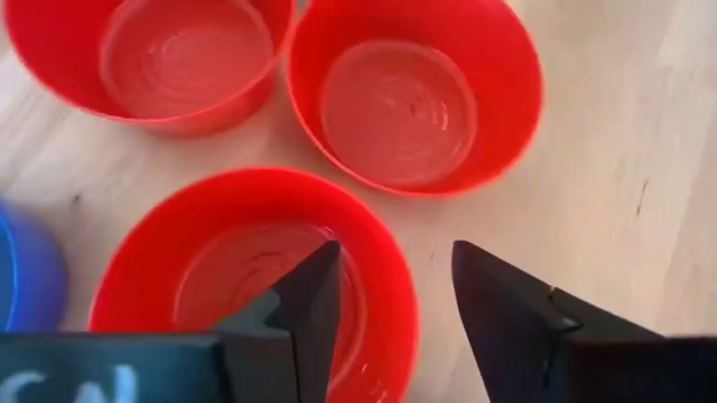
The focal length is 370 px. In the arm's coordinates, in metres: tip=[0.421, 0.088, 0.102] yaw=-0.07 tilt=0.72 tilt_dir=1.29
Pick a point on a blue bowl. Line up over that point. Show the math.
Blue bowl: at (34, 274)
Where the gripper would land: (347, 288)
Error right in the image ≈ -0.137 m
Error up in the image ≈ 0.001 m
Image right, in the arm's axes = (cos(yaw), sin(yaw)) = (cos(-0.07), sin(-0.07)) = (0.998, -0.070)
Image up, in the arm's axes = (-sin(yaw), cos(yaw)) = (0.070, 0.998)
Move = error right × image right + error up × image up = -0.137 × (0.998, -0.070) + 0.001 × (0.070, 0.998) = (-0.137, 0.011) m
New position = tip + move = (0.421, 0.088) + (-0.137, 0.011) = (0.284, 0.099) m
Length of the move = √((-0.137)² + 0.011²) = 0.137 m
Lined up already (within 0.02 m)? 0.137 ≥ 0.02, so no
